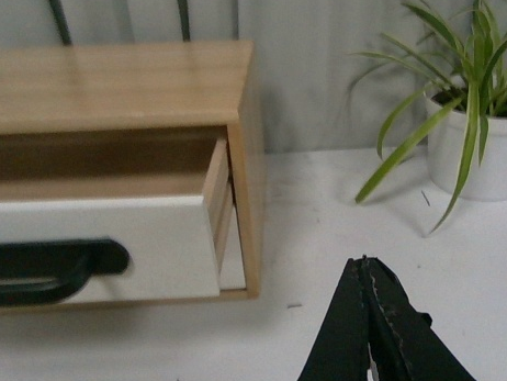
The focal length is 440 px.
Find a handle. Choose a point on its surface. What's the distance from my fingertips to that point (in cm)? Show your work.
Where the fingertips would meet: pixel (342, 267), depth ≈ 10.0 cm
Handle: pixel (33, 271), depth ≈ 25.8 cm
Ahead = object depth - fingertip depth = 25.8 - 10.0 = 15.8 cm
Right of the fingertips ≈ -17.2 cm
Down from the fingertips ≈ 3.9 cm
Total distance = √(ahead² + right² + down²) = √(15.8² + (-17.2)² + 3.9²) = 23.7 cm
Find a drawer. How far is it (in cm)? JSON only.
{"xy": [159, 241], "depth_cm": 27.1}
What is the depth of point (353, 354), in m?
0.070
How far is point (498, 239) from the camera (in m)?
0.533
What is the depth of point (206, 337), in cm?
41.6
